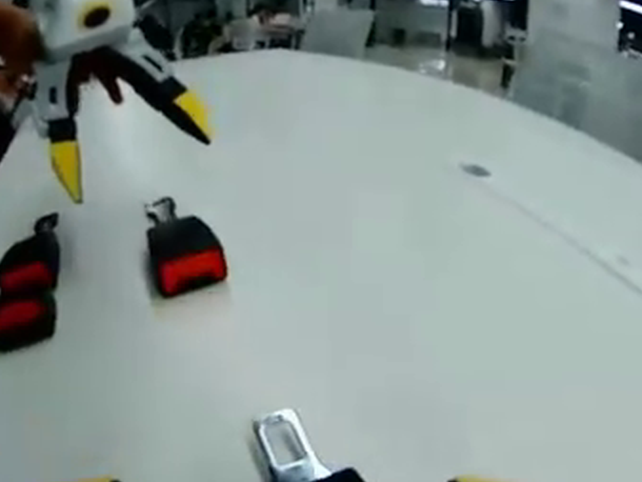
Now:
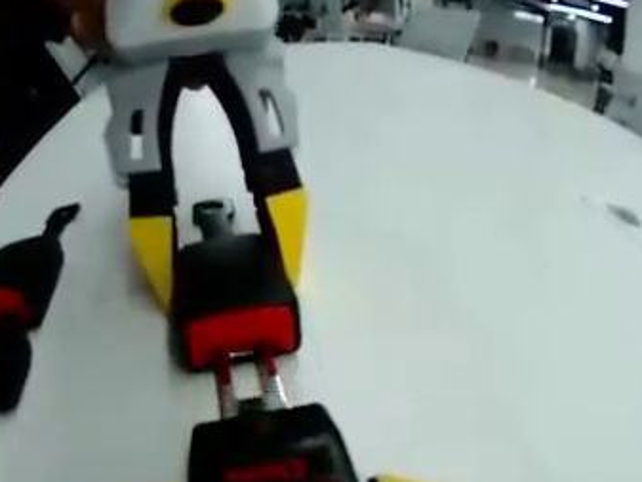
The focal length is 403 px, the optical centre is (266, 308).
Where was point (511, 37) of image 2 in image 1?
[417, 22]
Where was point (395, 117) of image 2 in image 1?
[289, 119]
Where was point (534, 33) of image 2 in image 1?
[439, 16]
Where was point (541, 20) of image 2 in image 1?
[447, 3]
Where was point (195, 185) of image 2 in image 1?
[141, 190]
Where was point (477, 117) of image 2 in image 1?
[360, 109]
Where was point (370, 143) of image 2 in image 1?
[268, 144]
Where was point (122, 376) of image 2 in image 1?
[121, 304]
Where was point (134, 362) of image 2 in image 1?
[127, 296]
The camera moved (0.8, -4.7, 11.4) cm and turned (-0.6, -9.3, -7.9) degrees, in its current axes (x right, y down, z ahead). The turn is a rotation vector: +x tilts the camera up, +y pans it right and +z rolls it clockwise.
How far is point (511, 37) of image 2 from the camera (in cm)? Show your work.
In image 1: (417, 22)
Lens distortion: too large to triangulate
Depth by eye: about 379.7 cm
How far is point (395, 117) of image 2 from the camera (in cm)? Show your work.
In image 1: (289, 119)
Lens distortion: too large to triangulate
Depth by eye: about 45.1 cm
